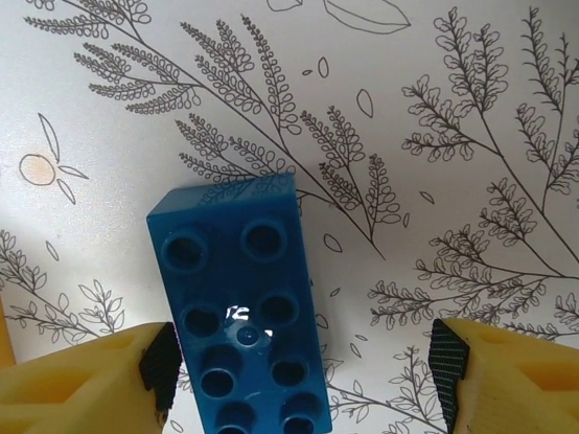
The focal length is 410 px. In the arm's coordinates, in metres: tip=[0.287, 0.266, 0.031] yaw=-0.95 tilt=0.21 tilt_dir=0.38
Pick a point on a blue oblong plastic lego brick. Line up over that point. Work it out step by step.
Blue oblong plastic lego brick: at (237, 300)
Spot straight below the gripper: (306, 340)
Error right in the image: about -0.015 m
Error up in the image: about 0.012 m
Image right, in the arm's axes = (cos(yaw), sin(yaw)) = (cos(-0.95), sin(-0.95)) = (0.582, -0.813)
Image up, in the arm's axes = (-sin(yaw), cos(yaw)) = (0.813, 0.582)
Move = error right * image right + error up * image up = -0.015 * (0.582, -0.813) + 0.012 * (0.813, 0.582) = (0.001, 0.019) m
New position = tip + move = (0.287, 0.266) + (0.001, 0.019) = (0.288, 0.285) m
Distance to move = sqrt(0.001^2 + 0.019^2) = 0.019 m
Already lined up (within 0.02 m)? 0.019 < 0.02, so yes
